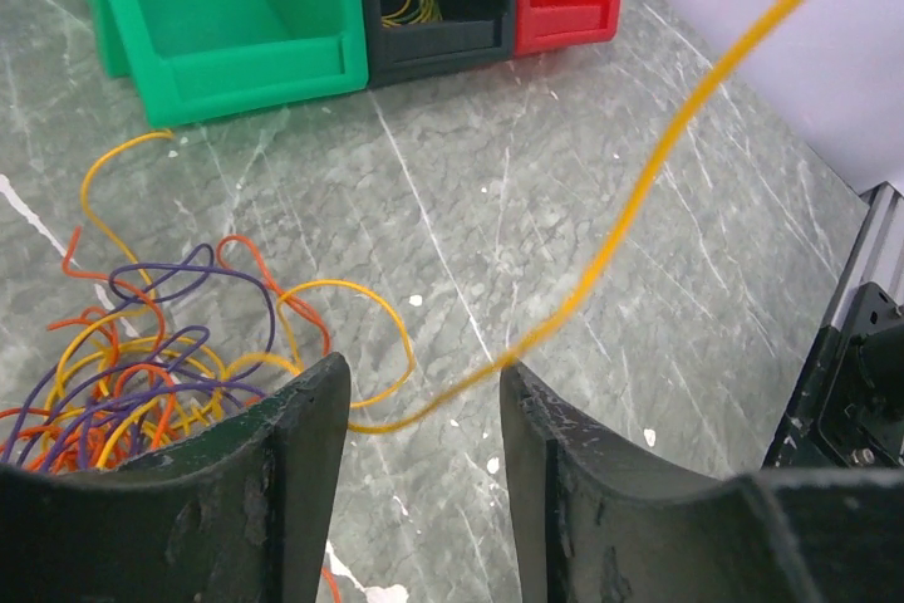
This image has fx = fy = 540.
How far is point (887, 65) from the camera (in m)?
0.532
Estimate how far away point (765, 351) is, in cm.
39.2
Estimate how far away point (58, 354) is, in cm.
21.8
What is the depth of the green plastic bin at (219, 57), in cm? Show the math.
Real span ≈ 13.1 cm
Edges: (103, 63), (365, 63)
Span in the image = 365 − 103 = 262 px
Depth = focal length × real span ÷ span in the image = 540 × 13.1 ÷ 262 = 27.0 cm
